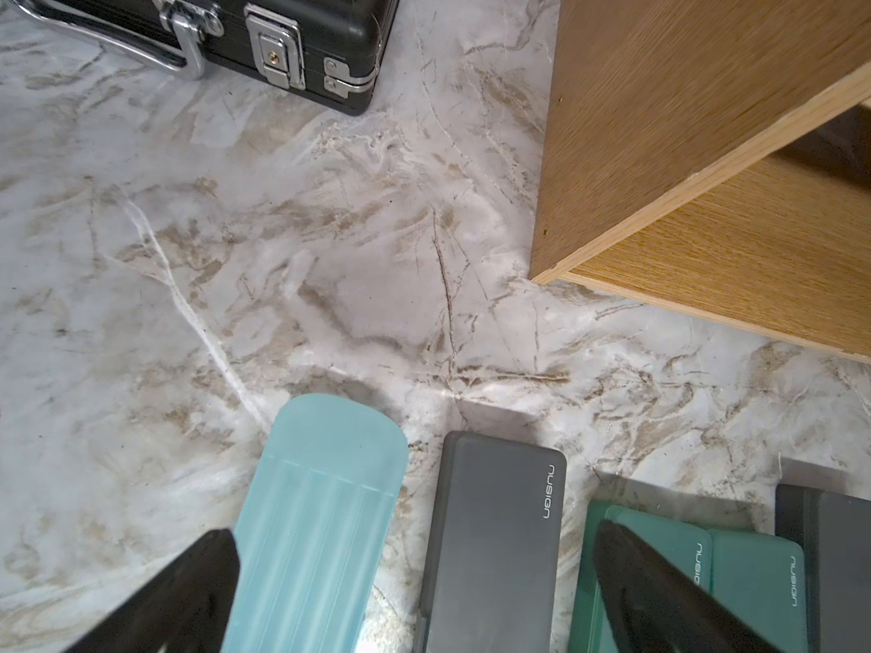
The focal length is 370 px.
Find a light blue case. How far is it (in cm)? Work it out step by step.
Position in the image: (320, 499)
Opposite edges: (240, 513), (380, 553)
Size in the image = sqrt((380 - 240)**2 + (553 - 513)**2) = 146 px
Real size ~ 7.4 cm
Depth = focal length * real size / size in the image = 370 * 7.4 / 146 = 18.8 cm
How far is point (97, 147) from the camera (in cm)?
21.1
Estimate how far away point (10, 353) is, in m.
0.188
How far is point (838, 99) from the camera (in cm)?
10.0
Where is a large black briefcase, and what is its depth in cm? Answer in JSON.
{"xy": [302, 40], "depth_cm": 19.6}
